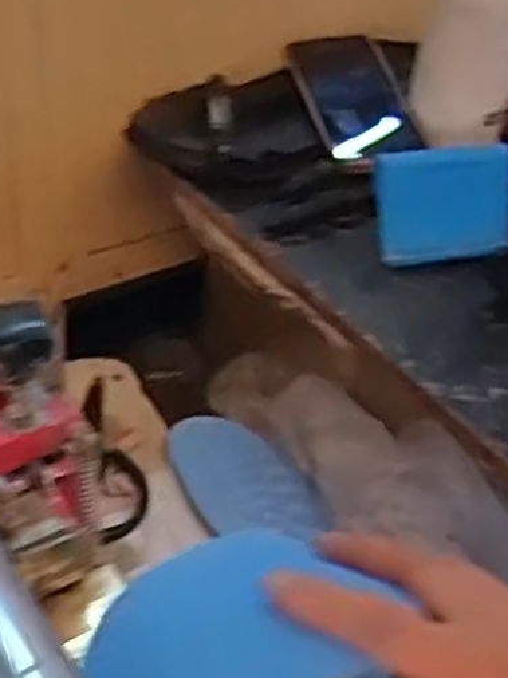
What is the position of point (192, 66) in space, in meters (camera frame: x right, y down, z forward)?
(-0.048, -0.213, 0.749)

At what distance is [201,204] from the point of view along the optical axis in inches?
27.88

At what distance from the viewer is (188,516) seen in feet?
2.21

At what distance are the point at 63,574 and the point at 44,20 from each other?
44.1 centimetres

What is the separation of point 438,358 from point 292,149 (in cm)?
21.6

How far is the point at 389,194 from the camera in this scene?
2.081 ft

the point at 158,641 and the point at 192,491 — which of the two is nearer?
the point at 158,641

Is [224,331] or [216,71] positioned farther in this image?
[224,331]

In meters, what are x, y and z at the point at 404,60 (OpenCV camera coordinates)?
(0.120, -0.221, 0.763)

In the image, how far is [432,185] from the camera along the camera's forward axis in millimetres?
634

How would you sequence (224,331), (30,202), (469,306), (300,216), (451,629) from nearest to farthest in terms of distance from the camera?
(451,629), (469,306), (300,216), (30,202), (224,331)

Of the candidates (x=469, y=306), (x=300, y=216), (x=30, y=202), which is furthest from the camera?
(x=30, y=202)

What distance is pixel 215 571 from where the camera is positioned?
1.212ft

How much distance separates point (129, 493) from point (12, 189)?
0.835 feet

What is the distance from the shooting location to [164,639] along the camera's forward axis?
13.90 inches

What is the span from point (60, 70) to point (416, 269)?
30.1cm

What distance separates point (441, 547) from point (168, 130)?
0.36 m

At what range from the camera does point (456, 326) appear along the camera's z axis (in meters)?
0.60

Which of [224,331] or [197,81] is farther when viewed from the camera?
[224,331]

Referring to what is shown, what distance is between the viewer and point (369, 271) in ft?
2.09

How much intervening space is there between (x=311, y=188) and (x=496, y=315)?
16.9 centimetres

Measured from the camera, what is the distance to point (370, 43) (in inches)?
30.64

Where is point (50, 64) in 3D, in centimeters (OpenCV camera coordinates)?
(-14.9, -19.9, 69.5)
